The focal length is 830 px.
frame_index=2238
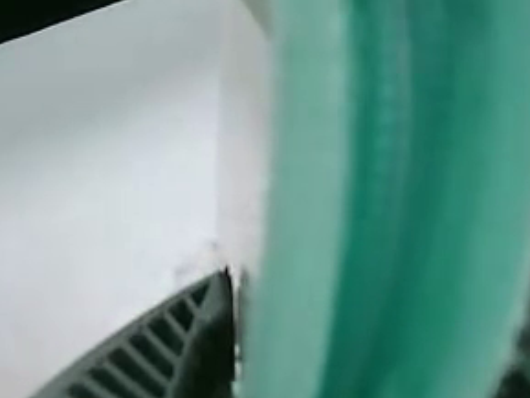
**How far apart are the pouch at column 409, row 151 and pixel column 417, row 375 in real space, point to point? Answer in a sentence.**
As the crow flies, the pouch at column 409, row 151 to pixel column 417, row 375 is 25 mm.

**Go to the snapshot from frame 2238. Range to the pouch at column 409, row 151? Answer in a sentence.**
The range from the camera to the pouch at column 409, row 151 is 90 mm.

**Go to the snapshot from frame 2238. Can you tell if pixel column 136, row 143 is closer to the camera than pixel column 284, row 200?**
No

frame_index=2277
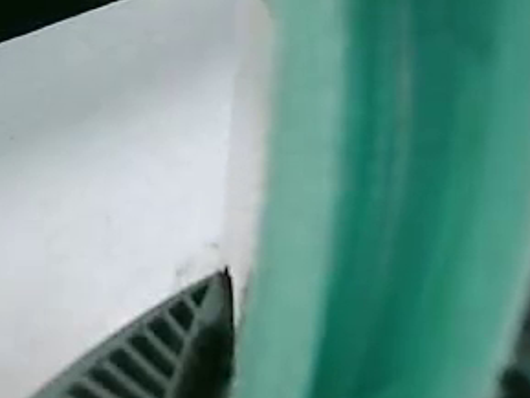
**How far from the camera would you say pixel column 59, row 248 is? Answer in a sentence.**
The camera is separated from pixel column 59, row 248 by 340 mm.

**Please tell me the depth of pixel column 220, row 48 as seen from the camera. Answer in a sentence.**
By my estimate, pixel column 220, row 48 is 414 mm from the camera.

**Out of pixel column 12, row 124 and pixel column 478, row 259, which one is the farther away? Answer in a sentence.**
Between pixel column 12, row 124 and pixel column 478, row 259, the greater distance from the camera belongs to pixel column 12, row 124.

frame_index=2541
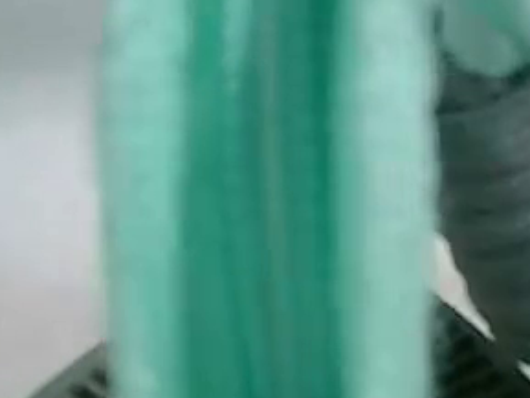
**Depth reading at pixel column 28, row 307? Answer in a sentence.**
In camera coordinates, pixel column 28, row 307 has a depth of 289 mm.

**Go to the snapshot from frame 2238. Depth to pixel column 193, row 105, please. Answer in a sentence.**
Pixel column 193, row 105 sits 388 mm from the camera.

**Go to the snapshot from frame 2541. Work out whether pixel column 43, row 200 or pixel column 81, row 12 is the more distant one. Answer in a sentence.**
Between pixel column 43, row 200 and pixel column 81, row 12, the object deeper in the scene is pixel column 81, row 12.

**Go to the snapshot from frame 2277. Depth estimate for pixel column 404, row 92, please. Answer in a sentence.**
Pixel column 404, row 92 appears at a camera distance of 96 mm.

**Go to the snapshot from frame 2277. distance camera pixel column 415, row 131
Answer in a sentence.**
Along the camera's viewing axis, pixel column 415, row 131 is 97 mm out.

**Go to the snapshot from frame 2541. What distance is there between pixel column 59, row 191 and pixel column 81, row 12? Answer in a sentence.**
distance from pixel column 59, row 191 to pixel column 81, row 12 is roughly 107 mm

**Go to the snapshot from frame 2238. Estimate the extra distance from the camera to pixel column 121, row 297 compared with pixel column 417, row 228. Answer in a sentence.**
Subtracting the depth of pixel column 417, row 228 from that of pixel column 121, row 297 gives 228 mm.

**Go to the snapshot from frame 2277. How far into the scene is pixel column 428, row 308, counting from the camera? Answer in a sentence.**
The distance from the camera to pixel column 428, row 308 is 99 mm.

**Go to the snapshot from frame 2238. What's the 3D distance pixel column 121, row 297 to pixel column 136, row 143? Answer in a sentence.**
A straight line from pixel column 121, row 297 to pixel column 136, row 143 would be 84 mm long.

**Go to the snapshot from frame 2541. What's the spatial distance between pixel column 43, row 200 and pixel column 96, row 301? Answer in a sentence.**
Pixel column 96, row 301 lies at a distance from pixel column 43, row 200 of about 53 mm.

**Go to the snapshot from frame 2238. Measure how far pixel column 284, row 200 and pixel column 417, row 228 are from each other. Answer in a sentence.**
Pixel column 284, row 200 and pixel column 417, row 228 sit about 15 mm from each other.

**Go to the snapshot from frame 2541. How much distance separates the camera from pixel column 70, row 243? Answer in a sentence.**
By my estimate, pixel column 70, row 243 is 305 mm from the camera.

